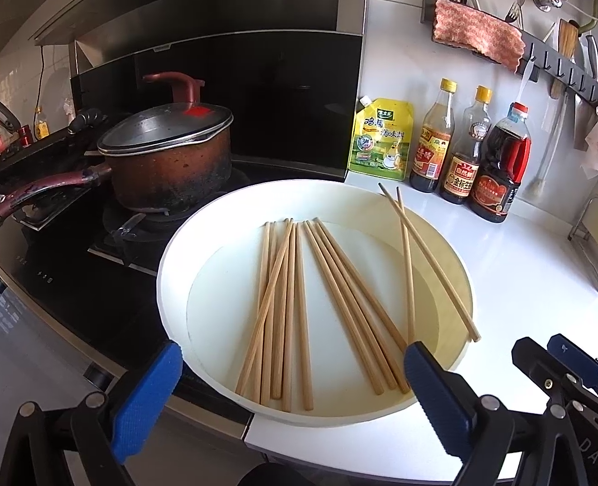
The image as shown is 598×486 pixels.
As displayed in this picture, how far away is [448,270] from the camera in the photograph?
0.262m

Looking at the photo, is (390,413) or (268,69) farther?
(268,69)

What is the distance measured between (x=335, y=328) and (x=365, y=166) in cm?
42.4

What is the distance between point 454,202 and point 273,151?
0.405 meters

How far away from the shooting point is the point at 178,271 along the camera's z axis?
247 mm

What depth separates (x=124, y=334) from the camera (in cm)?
24.4

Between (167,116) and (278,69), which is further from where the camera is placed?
(278,69)

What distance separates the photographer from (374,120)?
0.537 metres

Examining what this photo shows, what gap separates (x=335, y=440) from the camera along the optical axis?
0.601 feet

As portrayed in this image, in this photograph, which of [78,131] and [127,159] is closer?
[127,159]

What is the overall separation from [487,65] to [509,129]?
0.153m

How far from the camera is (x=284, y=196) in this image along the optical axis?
35.3 cm

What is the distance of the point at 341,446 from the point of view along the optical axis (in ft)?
0.587

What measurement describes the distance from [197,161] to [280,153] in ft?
0.988

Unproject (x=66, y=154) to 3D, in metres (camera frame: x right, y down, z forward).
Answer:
(-0.446, -0.183, 0.377)

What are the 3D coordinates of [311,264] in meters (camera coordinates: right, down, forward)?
(0.014, 0.024, 0.311)

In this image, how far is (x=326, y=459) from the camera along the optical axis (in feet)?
0.557

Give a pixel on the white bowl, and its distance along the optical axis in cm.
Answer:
(167, 279), 21.9 cm
